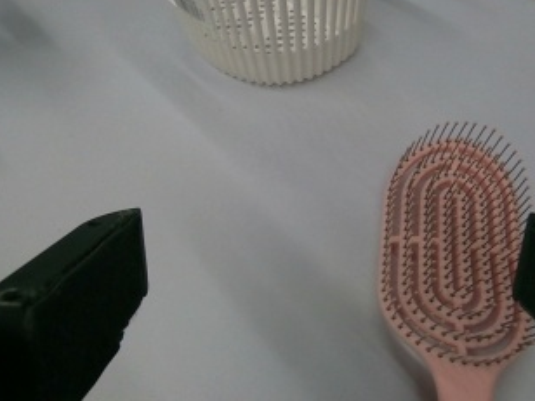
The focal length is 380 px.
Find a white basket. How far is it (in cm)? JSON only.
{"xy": [275, 32], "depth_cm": 22.5}
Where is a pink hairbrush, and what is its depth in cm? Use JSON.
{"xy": [455, 205], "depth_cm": 20.0}
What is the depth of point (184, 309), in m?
0.193
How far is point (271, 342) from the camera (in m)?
0.182
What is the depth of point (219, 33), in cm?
23.5
